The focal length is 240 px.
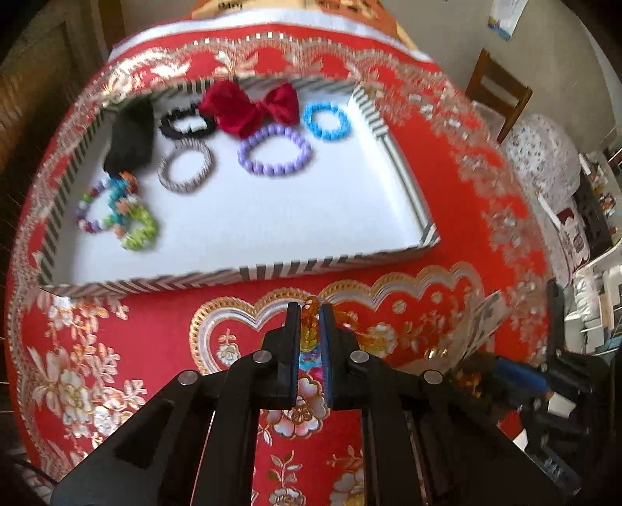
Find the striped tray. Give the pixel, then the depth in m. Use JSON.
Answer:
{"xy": [331, 265], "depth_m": 0.155}

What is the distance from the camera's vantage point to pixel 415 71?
354 mm

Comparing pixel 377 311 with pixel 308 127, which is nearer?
pixel 377 311

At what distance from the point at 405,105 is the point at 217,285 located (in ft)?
1.240

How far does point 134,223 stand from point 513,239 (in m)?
0.457

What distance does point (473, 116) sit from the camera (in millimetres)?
361

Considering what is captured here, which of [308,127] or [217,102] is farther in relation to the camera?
[308,127]

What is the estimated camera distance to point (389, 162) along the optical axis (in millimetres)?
216

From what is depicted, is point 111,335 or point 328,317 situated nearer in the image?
point 328,317

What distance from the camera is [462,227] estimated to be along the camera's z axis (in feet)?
0.770

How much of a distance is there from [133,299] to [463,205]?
357 millimetres

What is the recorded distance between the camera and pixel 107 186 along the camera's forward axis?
0.550 feet

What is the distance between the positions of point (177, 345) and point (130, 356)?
0.044 m

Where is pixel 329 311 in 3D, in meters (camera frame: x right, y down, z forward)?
(0.010, 0.026, 0.111)

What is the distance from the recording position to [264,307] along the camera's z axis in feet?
0.546

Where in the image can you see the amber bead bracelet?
(311,326)

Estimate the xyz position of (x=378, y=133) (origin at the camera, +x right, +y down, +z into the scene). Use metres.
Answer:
(0.075, -0.129, 0.223)

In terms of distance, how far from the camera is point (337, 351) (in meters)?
0.086

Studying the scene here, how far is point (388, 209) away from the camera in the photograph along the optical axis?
21.8cm
